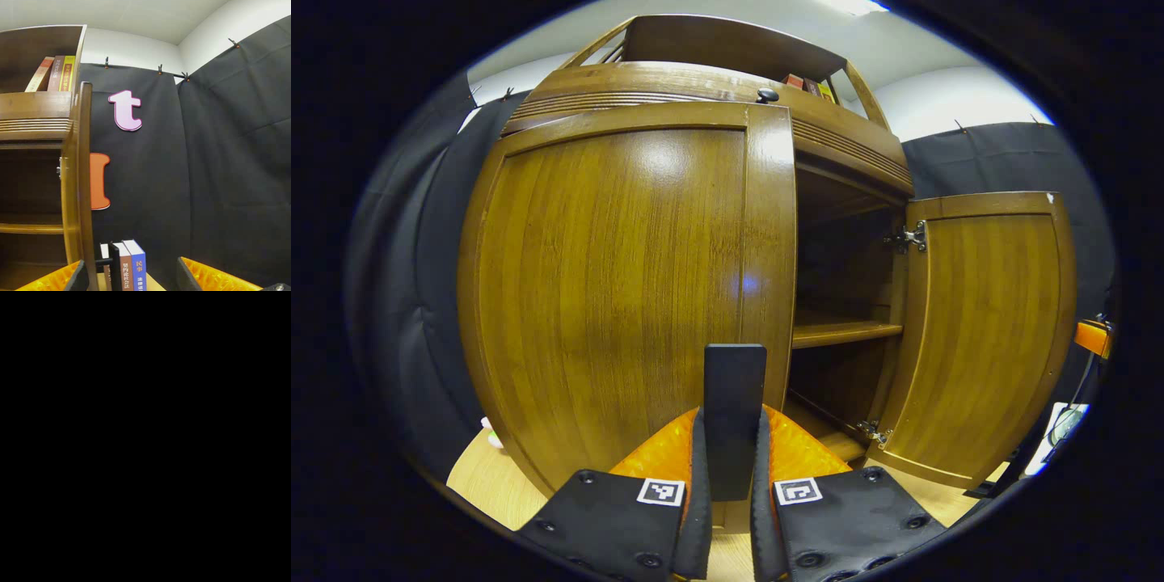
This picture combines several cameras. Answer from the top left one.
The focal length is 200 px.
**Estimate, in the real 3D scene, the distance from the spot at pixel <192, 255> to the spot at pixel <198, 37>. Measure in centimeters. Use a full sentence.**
The spot at pixel <198, 37> lies at a distance from the spot at pixel <192, 255> of about 263.1 cm.

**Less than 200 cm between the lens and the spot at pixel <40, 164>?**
yes

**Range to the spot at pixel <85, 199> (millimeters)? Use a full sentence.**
The camera is separated from the spot at pixel <85, 199> by 147 mm.

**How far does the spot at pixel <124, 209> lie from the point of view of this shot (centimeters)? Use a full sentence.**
The spot at pixel <124, 209> lies at roughly 97.3 cm from the camera.

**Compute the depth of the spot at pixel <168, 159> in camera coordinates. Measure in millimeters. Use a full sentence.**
Relative to the camera, the spot at pixel <168, 159> sits at a depth of 1143 mm.

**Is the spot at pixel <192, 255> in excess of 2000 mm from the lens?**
no

